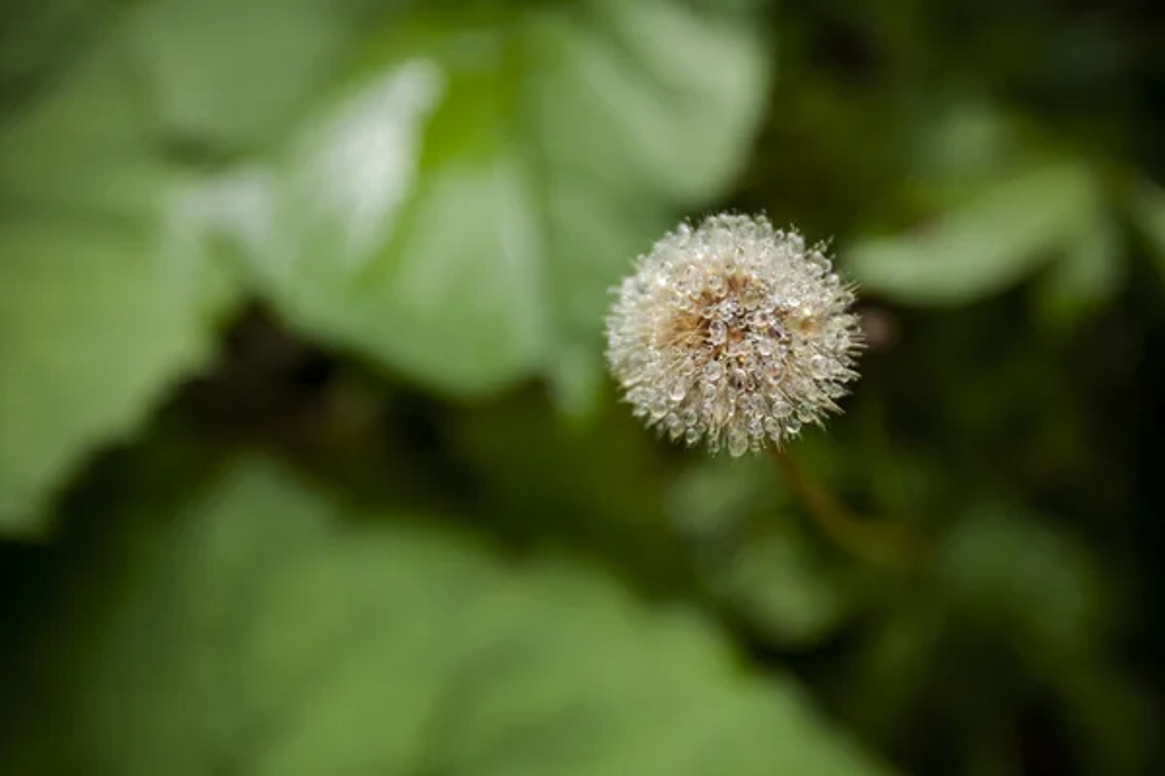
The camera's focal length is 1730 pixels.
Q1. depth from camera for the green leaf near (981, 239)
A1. Approximately 325 mm.

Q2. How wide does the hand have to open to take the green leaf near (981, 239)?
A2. About 18 mm across.

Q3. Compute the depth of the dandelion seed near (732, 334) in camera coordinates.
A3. It's 232 mm away.

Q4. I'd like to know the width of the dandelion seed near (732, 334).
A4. Probably around 33 mm.

